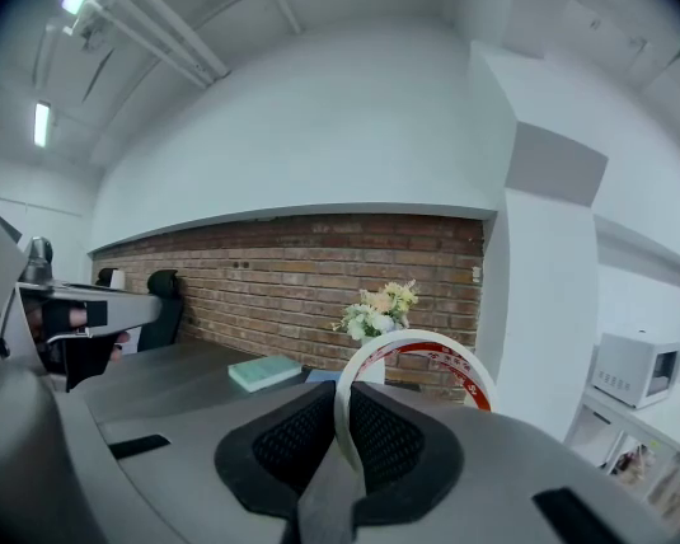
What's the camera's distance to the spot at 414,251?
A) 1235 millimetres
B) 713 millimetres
B
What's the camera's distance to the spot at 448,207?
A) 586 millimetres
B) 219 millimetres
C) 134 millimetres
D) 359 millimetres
A
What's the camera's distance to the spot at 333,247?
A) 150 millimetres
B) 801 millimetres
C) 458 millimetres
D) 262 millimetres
B
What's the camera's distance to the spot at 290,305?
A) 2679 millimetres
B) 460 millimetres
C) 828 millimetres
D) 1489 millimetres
C
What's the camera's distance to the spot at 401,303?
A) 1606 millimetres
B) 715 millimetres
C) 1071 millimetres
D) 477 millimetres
D
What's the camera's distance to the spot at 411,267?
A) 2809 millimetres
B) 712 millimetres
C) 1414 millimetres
B
